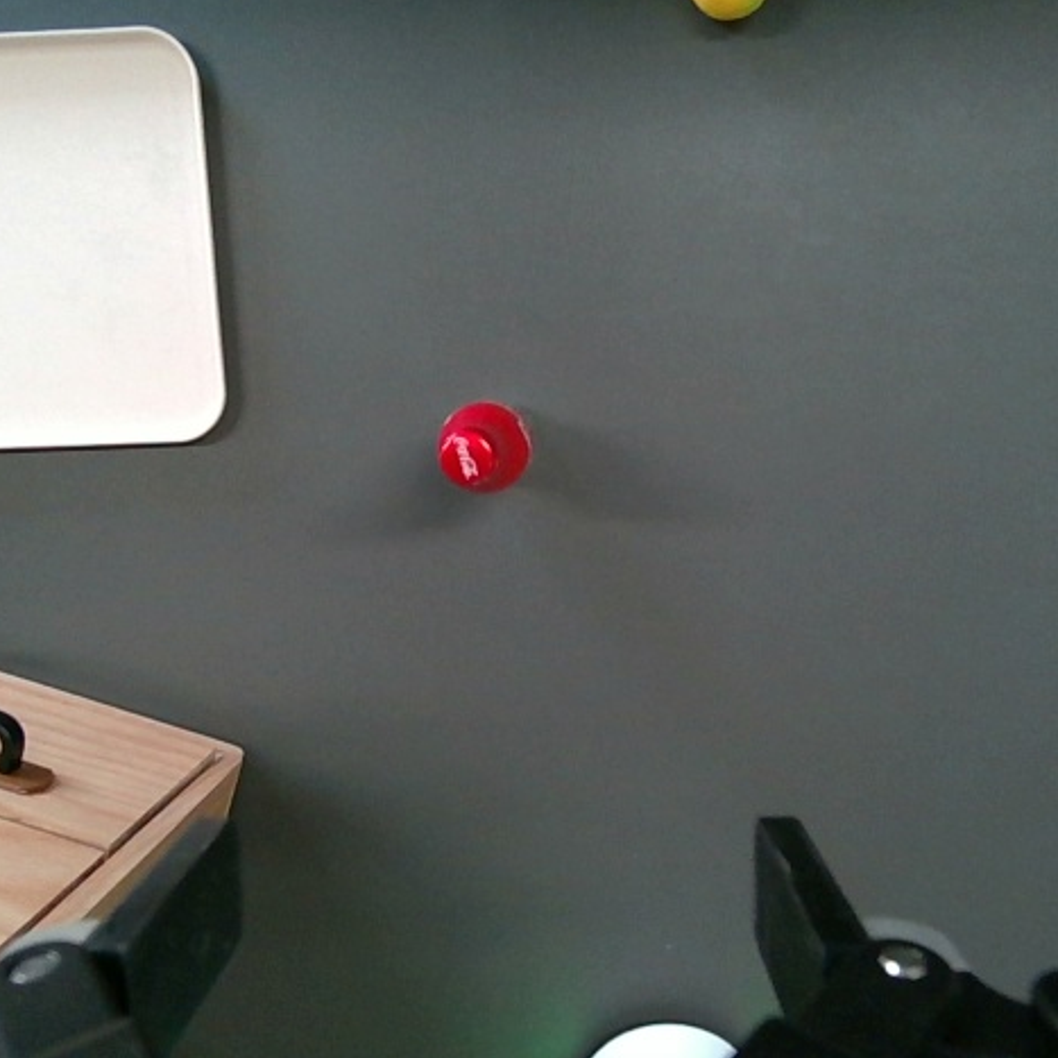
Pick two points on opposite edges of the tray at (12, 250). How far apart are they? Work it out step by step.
Real size: about 26.3 cm
Opposite edges: (1, 35), (17, 447)
Apparent size = sqrt((17 - 1)^2 + (447 - 35)^2) = 412 px
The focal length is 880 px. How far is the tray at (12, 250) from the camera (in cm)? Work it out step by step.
Depth = focal length * real size / apparent size = 880 * 26.3 / 412 = 56.2 cm
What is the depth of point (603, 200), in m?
0.562
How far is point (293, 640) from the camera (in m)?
0.604
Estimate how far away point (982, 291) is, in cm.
56.4
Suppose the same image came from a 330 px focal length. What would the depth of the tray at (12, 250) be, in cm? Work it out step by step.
Depth = focal length * real size / apparent size = 330 * 26.3 / 412 = 21.1 cm
